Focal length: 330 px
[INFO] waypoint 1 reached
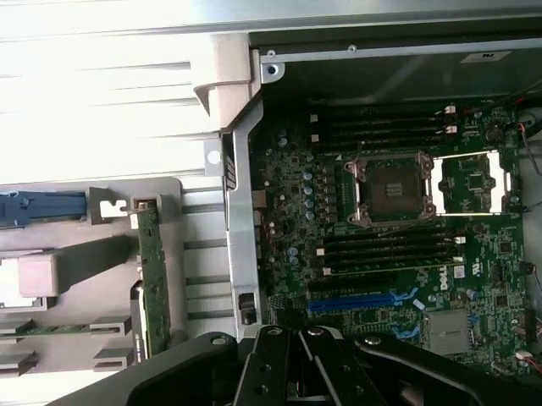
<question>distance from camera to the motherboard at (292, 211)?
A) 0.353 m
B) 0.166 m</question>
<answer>A</answer>
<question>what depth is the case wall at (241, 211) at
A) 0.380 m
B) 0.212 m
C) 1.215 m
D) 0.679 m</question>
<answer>B</answer>
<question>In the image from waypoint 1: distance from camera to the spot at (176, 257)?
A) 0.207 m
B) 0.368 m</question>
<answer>B</answer>
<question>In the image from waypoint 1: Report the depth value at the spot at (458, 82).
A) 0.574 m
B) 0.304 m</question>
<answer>B</answer>
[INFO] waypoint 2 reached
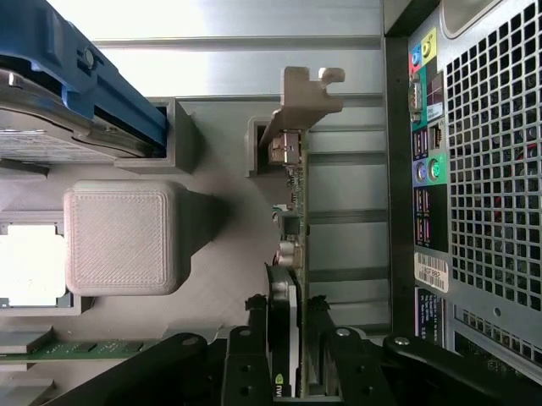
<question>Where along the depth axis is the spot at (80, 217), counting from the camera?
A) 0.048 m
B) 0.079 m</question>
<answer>B</answer>
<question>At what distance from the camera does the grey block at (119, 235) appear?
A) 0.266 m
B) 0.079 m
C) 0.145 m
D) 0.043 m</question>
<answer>B</answer>
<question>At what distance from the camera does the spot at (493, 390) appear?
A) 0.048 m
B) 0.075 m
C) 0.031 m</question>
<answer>B</answer>
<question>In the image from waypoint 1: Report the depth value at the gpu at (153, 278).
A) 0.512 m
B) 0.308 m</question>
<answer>B</answer>
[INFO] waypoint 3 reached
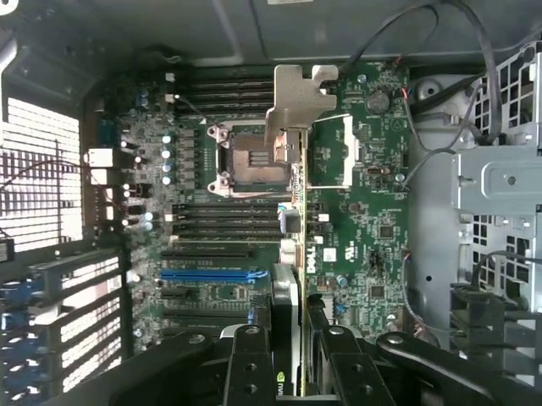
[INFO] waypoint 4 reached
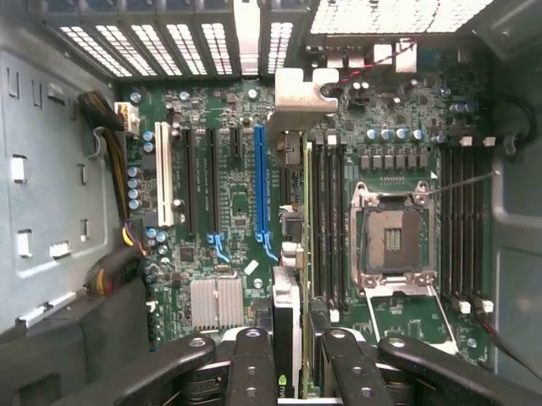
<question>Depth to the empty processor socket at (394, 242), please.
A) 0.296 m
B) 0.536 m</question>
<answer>A</answer>
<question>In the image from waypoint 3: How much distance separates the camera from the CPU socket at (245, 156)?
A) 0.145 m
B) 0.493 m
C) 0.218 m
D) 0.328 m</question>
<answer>D</answer>
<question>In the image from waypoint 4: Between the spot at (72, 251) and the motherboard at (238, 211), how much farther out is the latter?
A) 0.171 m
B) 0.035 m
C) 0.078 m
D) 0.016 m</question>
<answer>C</answer>
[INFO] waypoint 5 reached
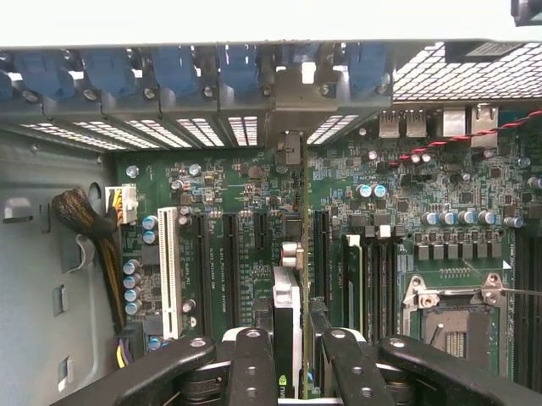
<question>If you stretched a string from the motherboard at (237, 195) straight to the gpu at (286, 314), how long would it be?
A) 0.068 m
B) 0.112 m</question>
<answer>B</answer>
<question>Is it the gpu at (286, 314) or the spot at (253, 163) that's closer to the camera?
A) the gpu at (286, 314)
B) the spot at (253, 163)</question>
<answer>A</answer>
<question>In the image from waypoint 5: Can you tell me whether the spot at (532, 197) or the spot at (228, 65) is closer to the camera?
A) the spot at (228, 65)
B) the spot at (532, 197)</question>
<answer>A</answer>
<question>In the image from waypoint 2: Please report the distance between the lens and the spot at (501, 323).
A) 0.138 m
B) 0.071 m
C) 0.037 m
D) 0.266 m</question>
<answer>A</answer>
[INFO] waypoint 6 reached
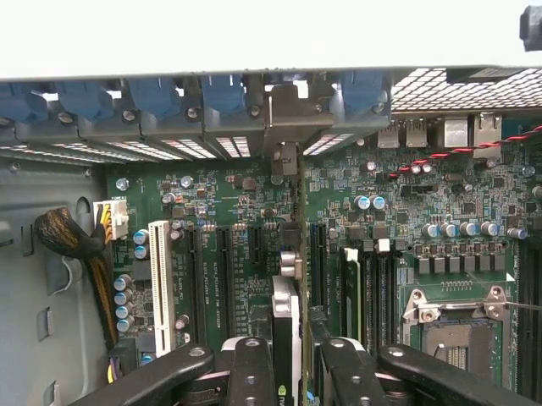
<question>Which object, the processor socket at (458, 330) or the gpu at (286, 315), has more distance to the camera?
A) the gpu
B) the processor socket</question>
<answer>B</answer>
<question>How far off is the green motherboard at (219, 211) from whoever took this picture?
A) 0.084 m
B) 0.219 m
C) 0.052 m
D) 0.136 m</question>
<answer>B</answer>
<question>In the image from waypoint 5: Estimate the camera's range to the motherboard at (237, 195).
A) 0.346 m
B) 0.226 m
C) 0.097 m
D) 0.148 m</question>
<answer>B</answer>
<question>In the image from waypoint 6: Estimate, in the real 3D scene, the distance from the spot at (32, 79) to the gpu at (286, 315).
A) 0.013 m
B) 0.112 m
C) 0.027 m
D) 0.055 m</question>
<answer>B</answer>
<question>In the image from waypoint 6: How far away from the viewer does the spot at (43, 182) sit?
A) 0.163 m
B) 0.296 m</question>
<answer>A</answer>
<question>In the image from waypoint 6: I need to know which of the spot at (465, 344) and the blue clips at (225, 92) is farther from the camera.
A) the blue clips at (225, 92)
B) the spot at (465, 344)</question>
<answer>B</answer>
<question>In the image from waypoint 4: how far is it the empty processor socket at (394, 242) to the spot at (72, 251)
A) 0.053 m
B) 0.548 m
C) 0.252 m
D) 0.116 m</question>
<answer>C</answer>
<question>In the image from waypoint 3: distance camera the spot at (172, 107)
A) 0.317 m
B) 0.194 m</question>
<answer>A</answer>
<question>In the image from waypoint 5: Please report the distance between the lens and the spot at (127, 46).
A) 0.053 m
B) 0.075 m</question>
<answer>B</answer>
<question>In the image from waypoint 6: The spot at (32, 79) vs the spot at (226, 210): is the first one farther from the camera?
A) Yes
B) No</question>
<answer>B</answer>
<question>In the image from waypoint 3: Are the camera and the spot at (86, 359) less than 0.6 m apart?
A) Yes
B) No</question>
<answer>A</answer>
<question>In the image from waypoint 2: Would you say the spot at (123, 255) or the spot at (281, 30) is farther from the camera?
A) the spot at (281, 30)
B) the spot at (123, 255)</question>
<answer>A</answer>
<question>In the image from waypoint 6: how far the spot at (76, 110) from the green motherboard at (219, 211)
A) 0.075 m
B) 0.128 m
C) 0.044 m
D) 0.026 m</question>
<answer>B</answer>
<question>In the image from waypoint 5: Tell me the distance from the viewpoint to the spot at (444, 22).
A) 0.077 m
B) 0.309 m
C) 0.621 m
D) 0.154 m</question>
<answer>A</answer>
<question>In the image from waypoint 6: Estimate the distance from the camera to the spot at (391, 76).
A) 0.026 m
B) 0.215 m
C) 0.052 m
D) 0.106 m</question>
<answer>D</answer>
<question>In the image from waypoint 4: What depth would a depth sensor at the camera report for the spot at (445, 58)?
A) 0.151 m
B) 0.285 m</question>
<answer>B</answer>
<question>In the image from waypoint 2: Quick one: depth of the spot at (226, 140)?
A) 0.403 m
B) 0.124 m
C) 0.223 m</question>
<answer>C</answer>
